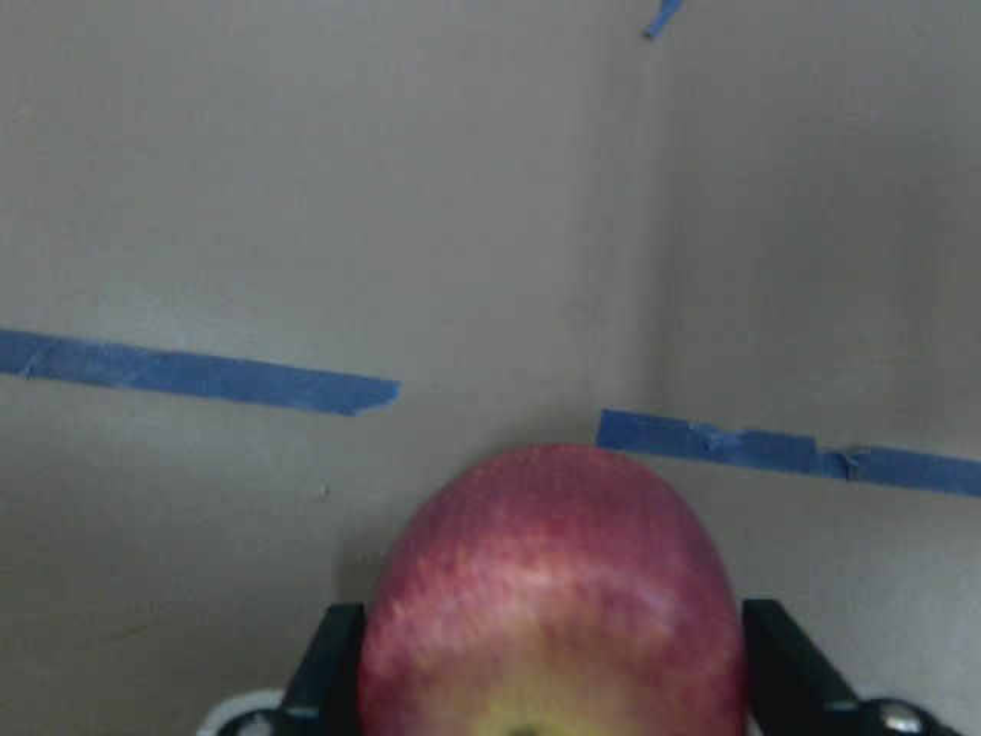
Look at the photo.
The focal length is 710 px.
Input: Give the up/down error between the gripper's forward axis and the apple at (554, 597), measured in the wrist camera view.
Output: 2.4 centimetres up relative to the gripper axis.
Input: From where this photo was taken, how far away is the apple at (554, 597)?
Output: The camera is 12.0 centimetres from the apple at (554, 597).
